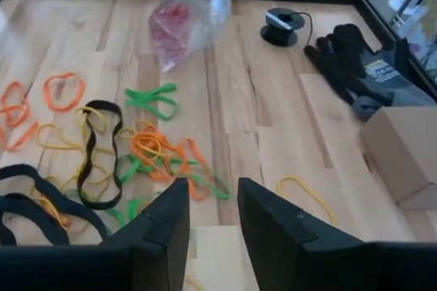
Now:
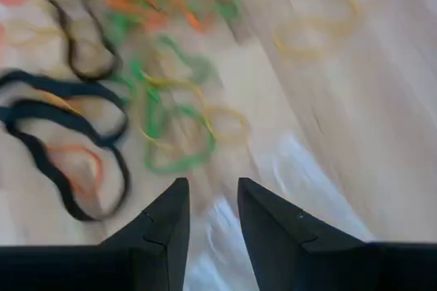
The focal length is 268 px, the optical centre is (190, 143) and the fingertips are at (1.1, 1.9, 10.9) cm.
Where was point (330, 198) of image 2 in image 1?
out of view
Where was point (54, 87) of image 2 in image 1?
[54, 196]
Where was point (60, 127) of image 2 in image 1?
[41, 234]
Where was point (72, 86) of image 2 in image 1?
[71, 203]
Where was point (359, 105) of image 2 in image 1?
out of view
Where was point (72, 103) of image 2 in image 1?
[62, 217]
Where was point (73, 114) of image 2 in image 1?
[58, 227]
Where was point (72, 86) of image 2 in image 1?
[71, 202]
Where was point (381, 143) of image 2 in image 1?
out of view
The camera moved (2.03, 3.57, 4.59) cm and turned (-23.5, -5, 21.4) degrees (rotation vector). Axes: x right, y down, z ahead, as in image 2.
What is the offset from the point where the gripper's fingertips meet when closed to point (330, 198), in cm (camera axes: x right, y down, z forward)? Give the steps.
In image 1: out of view, so can't triangulate
Estimated depth ≈ 19.7 cm
Right of the camera = (x − centre x) × depth ÷ focal length = (330 − 190) × 19.7 ÷ 268 = 10.3 cm
Down from the camera = (y − centre y) × depth ÷ focal length = (198 − 143) × 19.7 ÷ 268 = 4.0 cm
From the fingertips = (right, down, depth) − fingertips = (10.3, 4.0, 19.7) − (1.1, 1.9, 10.9) = (9.2, 2.1, 8.8) cm
Is that point where the fingertips would close? no
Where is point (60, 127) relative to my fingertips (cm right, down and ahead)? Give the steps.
In image 1: (41, 234)
Lens distortion: small
Without the rotation = (41, 234) rotated by (23.5, 5, -21.4) degrees = (99, 160)
Shift in x = 99 − 60 = 39 px
Pixels from centre = 99 − 190 = -91 px
Depth = (focal length × move right − pixels from centre × move ahead) ÷ shift = (268 × 2.03 − (-91) × 4.59) ÷ 39 = (544.04 − (-417.69)) ÷ 39 = 961.73 ÷ 39 = 24.7 cm
Right of the camera = (x − centre x) × depth ÷ focal length = (60 − 190) × 24.7 ÷ 268 = -12.0 cm
Down from the camera = (y − centre y) × depth ÷ focal length = (127 − 143) × 24.7 ÷ 268 = -1.5 cm
From the fingertips = (right, down, depth) − fingertips = (-12.0, -1.5, 24.7) − (1.1, 1.9, 10.9) = (-13.1, -3.4, 13.8) cm
Is that point where the fingertips would close? no
